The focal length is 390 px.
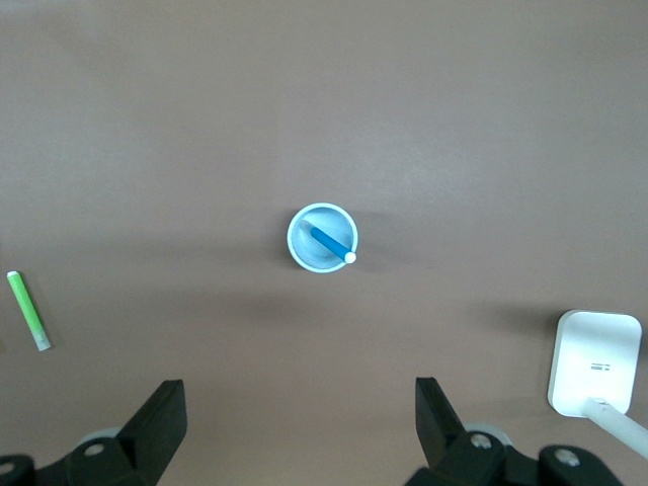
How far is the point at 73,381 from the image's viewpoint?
0.63m

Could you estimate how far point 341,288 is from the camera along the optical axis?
60.3 centimetres

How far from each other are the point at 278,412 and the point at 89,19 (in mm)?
660

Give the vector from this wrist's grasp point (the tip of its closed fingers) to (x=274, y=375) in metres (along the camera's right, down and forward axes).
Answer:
(-0.071, 0.148, 0.458)

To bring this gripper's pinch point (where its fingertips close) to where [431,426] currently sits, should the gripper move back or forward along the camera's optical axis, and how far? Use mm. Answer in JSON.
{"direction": "back", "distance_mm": 40}

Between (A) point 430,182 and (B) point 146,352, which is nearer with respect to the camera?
(A) point 430,182

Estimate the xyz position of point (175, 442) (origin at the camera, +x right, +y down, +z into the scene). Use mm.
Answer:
(-54, 71, 139)

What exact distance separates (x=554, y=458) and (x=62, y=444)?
78.8cm

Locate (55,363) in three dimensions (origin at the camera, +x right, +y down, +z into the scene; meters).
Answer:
(-0.438, 0.193, 0.626)

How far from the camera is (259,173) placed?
58.5 cm

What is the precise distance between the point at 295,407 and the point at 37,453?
1.432ft

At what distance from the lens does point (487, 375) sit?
61.4 centimetres

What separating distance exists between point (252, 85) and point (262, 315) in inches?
13.59

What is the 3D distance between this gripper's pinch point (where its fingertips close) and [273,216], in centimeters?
44.5

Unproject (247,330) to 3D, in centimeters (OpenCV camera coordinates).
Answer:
(-12.4, 13.5, 61.4)

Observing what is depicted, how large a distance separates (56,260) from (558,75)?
31.73 inches

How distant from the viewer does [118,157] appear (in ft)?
1.93

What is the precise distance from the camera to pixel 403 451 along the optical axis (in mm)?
632

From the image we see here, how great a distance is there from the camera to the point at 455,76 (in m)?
0.56

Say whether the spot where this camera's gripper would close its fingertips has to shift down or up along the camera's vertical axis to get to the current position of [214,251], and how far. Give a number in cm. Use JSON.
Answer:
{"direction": "up", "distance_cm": 4.9}

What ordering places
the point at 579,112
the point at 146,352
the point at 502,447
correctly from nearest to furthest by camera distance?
the point at 502,447 → the point at 579,112 → the point at 146,352

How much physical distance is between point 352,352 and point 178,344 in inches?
10.86

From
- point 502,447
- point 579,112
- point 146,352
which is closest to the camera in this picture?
point 502,447

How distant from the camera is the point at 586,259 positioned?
1.934 ft

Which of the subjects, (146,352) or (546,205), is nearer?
(546,205)

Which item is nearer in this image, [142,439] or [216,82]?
[142,439]

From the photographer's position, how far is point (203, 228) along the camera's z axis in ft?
1.96
